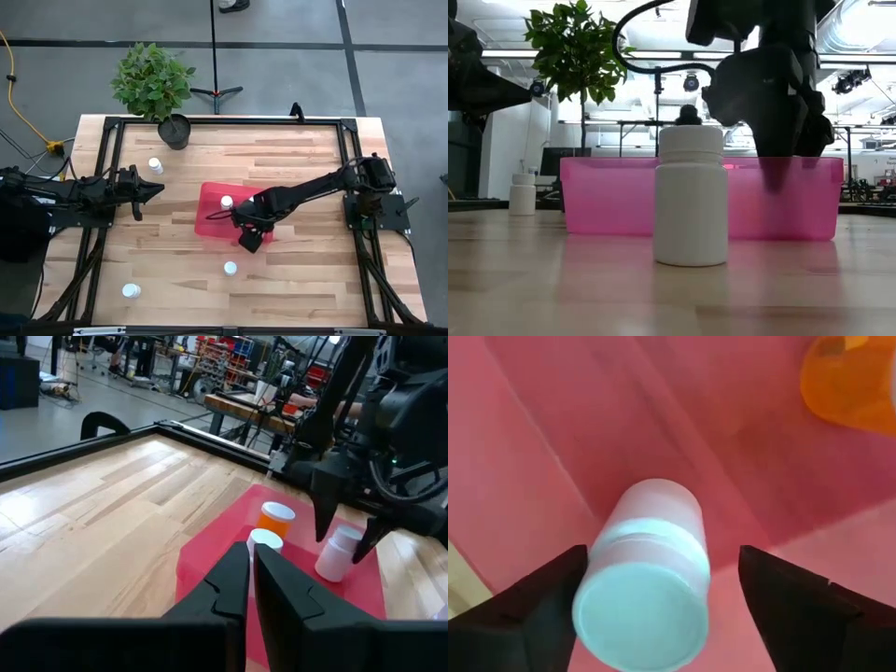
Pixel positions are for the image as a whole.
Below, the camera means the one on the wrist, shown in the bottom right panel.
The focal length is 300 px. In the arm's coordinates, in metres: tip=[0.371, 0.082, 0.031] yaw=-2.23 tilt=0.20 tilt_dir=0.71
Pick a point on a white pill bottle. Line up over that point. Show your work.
White pill bottle: at (648, 573)
Where the gripper would land: (669, 556)
Error right in the image ≈ -0.003 m
Error up in the image ≈ 0.012 m (as if seen from straight overhead; perspective puts the point's pixel below the landing spot)
Image right, in the arm's axes = (cos(yaw), sin(yaw)) = (cos(-2.23), sin(-2.23)) = (-0.612, -0.790)
Image up, in the arm's axes = (-sin(yaw), cos(yaw)) = (0.790, -0.612)
Move = error right × image right + error up × image up = -0.003 × (-0.612, -0.790) + 0.012 × (0.790, -0.612) = (0.011, -0.005) m
Goal = tip + move = (0.371, 0.082) + (0.011, -0.005) = (0.382, 0.077) m
Distance to move = √(0.011² + (-0.005)²) = 0.012 m
Lined up before moving (within 0.02 m)? 0.012 < 0.02, so yes
